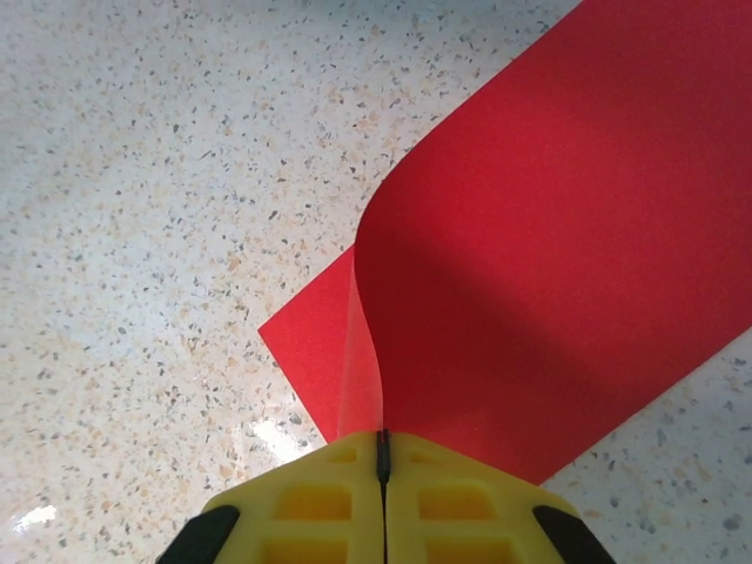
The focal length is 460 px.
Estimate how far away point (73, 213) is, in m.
0.219
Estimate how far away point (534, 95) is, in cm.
15.1
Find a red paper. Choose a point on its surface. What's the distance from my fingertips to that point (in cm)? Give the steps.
Where the fingertips would meet: pixel (384, 457), depth ≈ 9.3 cm
Red paper: pixel (552, 267), depth ≈ 13.6 cm
Ahead = object depth - fingertip depth = 13.6 - 9.3 = 4.3 cm
Right of the fingertips ≈ 5.0 cm
Down from the fingertips ≈ -4.0 cm
Total distance = sqrt(ahead^2 + right^2 + down^2) = sqrt(4.3^2 + 5.0^2 + (-4.0)^2) = 7.7 cm
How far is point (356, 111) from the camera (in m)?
0.176
